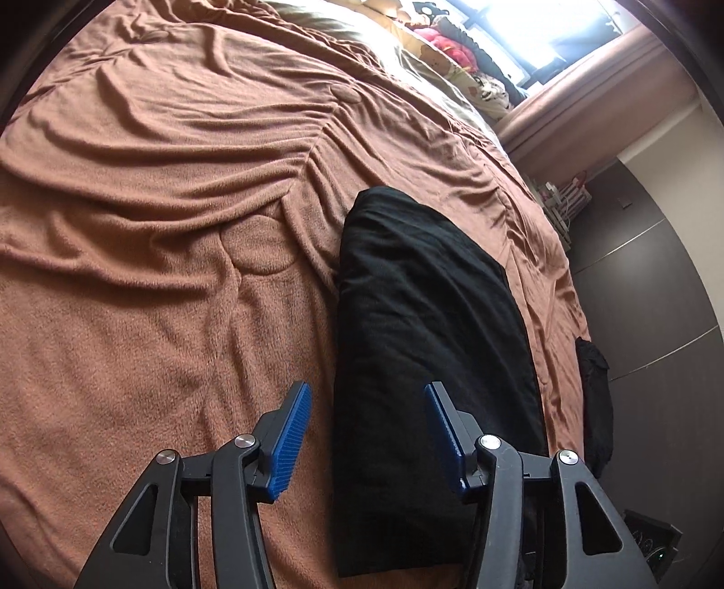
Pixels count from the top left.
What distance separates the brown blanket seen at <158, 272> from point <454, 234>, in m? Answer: 0.229
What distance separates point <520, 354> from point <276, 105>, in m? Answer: 0.355
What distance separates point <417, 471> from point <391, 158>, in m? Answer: 0.365
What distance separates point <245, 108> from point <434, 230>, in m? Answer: 0.234
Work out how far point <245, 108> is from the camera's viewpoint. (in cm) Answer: 21.4
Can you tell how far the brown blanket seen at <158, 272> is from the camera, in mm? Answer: 122
